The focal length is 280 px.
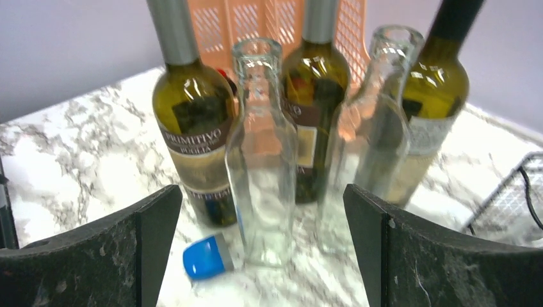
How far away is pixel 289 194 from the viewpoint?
0.241 m

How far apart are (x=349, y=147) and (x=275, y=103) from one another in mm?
82

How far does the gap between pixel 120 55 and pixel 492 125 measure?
2.581 feet

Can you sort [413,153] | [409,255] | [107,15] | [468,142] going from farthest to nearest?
[107,15]
[468,142]
[413,153]
[409,255]

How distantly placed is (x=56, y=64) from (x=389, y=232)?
71.7cm

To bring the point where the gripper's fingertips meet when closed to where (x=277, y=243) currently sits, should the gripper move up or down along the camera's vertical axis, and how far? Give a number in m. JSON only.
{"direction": "down", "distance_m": 0.073}

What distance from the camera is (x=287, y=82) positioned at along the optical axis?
26.5cm

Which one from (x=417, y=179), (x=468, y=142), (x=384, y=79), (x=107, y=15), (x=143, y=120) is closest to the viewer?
(x=384, y=79)

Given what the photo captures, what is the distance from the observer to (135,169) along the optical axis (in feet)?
1.451

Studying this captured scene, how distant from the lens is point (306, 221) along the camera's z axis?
0.371 metres

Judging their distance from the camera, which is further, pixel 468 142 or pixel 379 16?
pixel 379 16

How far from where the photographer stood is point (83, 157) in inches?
18.29

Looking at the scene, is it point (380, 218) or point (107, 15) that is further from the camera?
point (107, 15)

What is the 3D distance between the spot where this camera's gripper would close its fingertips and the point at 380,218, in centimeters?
6.6

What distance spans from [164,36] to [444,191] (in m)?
0.407

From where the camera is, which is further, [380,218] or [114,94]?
[114,94]

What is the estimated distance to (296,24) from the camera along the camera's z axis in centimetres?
59.7

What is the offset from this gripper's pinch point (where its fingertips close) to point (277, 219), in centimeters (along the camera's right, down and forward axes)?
(0.9, 4.1, 11.0)

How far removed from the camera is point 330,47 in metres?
0.247

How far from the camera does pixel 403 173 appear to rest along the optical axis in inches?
11.44

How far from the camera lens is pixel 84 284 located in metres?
0.072

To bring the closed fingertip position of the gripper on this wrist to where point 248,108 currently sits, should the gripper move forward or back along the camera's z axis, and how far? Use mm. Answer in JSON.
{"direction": "forward", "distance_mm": 32}

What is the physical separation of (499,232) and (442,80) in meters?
0.188

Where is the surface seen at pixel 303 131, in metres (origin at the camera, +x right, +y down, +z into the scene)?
(0.031, -0.024, 0.285)

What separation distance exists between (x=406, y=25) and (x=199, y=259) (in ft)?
1.933

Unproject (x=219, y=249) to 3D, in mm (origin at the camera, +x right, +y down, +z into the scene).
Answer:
(-62, 110, 324)

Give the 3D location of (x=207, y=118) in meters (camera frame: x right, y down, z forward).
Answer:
(-0.057, -0.032, 0.238)
